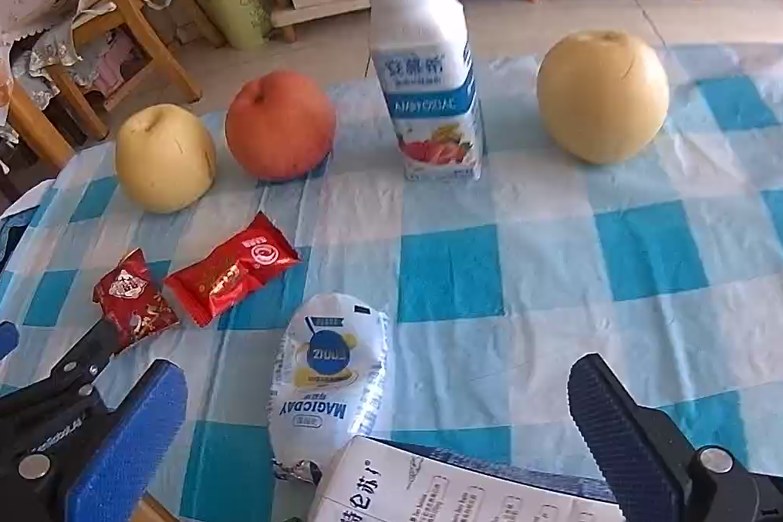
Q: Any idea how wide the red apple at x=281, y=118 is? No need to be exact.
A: 7 cm
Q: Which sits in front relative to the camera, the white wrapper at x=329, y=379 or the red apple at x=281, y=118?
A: the white wrapper
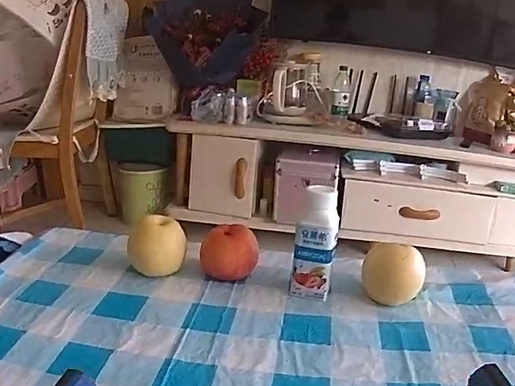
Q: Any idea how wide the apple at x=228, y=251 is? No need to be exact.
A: 8 cm
